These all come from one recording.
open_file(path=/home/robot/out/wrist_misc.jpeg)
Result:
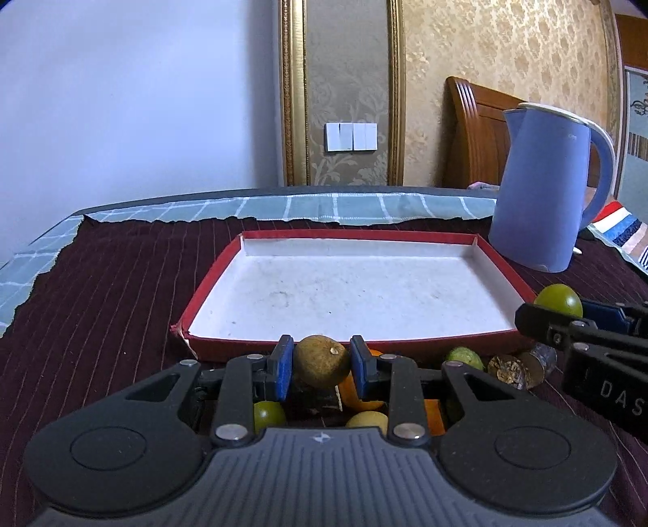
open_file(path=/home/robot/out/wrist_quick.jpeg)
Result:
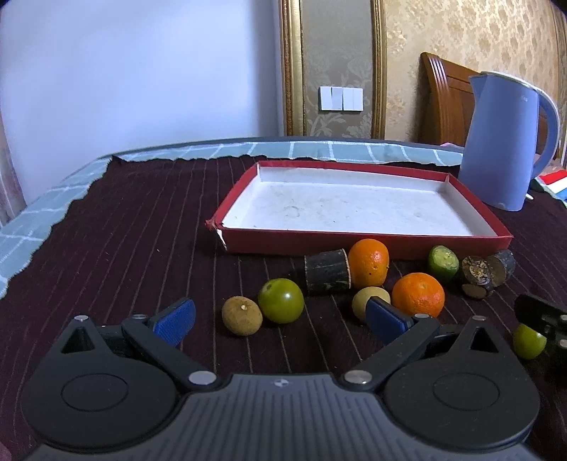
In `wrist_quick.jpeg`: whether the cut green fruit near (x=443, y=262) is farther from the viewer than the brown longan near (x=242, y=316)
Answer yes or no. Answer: Yes
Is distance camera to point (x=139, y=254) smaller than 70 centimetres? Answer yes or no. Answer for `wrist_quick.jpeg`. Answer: Yes
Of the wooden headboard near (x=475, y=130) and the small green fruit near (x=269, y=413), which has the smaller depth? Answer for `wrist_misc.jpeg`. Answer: The small green fruit
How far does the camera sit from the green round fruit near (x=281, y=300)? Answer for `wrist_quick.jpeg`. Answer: 18 centimetres
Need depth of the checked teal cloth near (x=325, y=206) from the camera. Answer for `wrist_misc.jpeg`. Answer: 56 centimetres
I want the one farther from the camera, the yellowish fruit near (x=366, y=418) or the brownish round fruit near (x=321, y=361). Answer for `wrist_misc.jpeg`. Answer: The yellowish fruit
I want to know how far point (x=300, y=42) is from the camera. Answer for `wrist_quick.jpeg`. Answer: 71 centimetres
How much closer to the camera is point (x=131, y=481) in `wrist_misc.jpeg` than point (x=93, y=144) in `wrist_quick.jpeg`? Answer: 79 centimetres
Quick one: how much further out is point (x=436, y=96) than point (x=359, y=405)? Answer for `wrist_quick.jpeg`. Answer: 81 centimetres
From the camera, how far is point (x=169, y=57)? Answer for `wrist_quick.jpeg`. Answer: 74 centimetres
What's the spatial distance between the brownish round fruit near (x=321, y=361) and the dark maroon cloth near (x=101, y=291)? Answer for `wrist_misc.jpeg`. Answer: 34 centimetres
